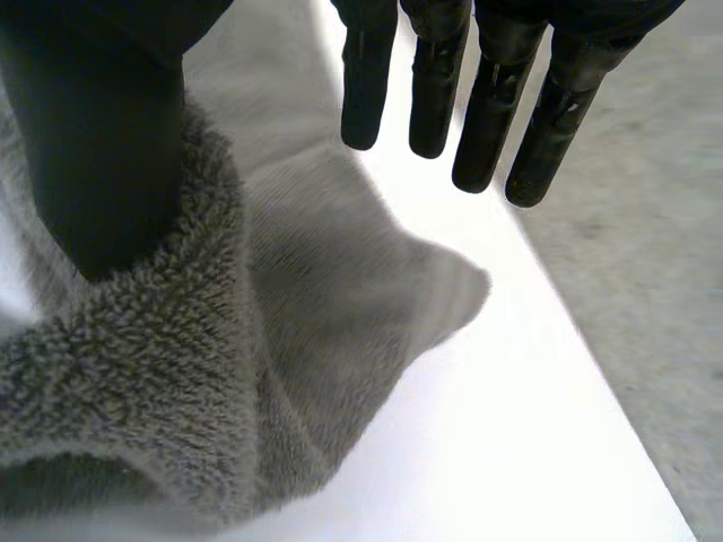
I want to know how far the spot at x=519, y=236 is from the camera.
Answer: 0.570 metres
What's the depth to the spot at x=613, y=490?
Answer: 0.453 metres
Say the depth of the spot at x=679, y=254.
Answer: 0.480 metres
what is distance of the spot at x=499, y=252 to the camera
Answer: 0.531 metres
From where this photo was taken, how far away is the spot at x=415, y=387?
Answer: 0.368 metres
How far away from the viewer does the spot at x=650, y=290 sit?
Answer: 0.501 metres
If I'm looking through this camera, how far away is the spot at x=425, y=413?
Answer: 0.363 metres
